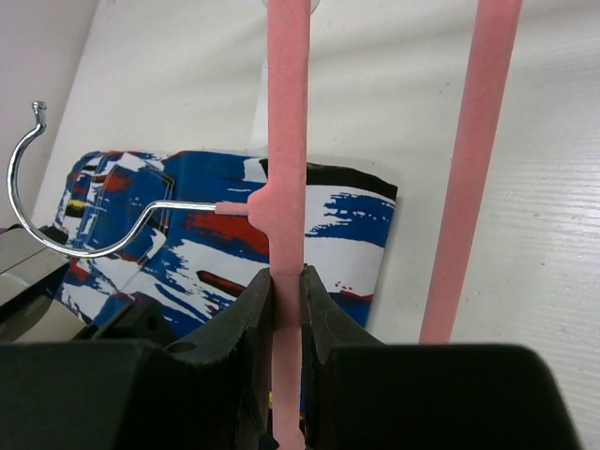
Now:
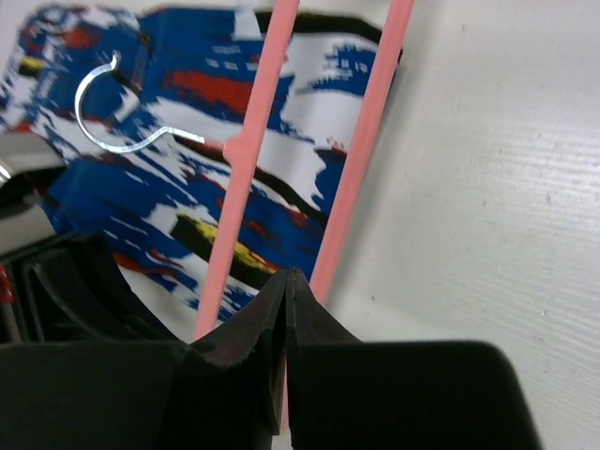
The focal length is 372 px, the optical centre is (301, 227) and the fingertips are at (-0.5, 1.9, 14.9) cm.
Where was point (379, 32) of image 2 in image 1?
[372, 177]
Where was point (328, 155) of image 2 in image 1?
[338, 298]
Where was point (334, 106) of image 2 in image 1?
[338, 251]
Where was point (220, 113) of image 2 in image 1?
[238, 250]
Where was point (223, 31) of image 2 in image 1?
[236, 176]
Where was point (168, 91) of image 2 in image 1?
[191, 232]
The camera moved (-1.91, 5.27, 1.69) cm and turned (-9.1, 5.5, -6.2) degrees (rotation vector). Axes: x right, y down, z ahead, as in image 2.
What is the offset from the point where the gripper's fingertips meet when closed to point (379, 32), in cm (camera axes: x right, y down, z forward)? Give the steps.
Same point in image 1: (372, 177)
Lens distortion: small
Corrected for the turn = (372, 177) rotated by (9.1, -5.5, 6.2) degrees = (346, 123)
Parallax in y = 123 − 32 = 91 px
Pixels from centre = 123 − 227 = -104 px
Depth = (focal length × move down − pixels from centre × move ahead) ÷ parallax = (372 × 5.27 − (-104) × 1.69) ÷ 91 = (1960.44 − (-175.76)) ÷ 91 = 2136.2 ÷ 91 = 23.5 cm
Right of the camera ≈ 4.9 cm
Down from the camera ≈ -12.5 cm
Offset = (right, down, depth) − fingertips = (4.9, -12.5, 23.5) − (-0.5, 1.9, 14.9) = (5.4, -14.4, 8.6) cm
Would closing now pinch that exact spot? no
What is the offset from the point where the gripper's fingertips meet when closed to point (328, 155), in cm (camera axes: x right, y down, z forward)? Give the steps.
Same point in image 1: (338, 298)
Lens distortion: small
Corrected for the turn = (338, 298) rotated by (9.1, -5.5, 6.2) degrees = (297, 240)
Parallax in y = 240 − 155 = 85 px
Pixels from centre = 240 − 227 = 13 px
Depth = (focal length × move down − pixels from centre × move ahead) ÷ parallax = (372 × 5.27 − 13 × 1.69) ÷ 85 = (1960.44 − 21.97) ÷ 85 = 1938.47 ÷ 85 = 22.8 cm
Right of the camera = (x − centre x) × depth ÷ focal length = (328 − 301) × 22.8 ÷ 372 = 1.7 cm
Down from the camera = (y − centre y) × depth ÷ focal length = (155 − 227) × 22.8 ÷ 372 = -4.4 cm
Offset = (right, down, depth) − fingertips = (1.7, -4.4, 22.8) − (-0.5, 1.9, 14.9) = (2.2, -6.3, 7.9) cm
Would closing now pinch that exact spot? no
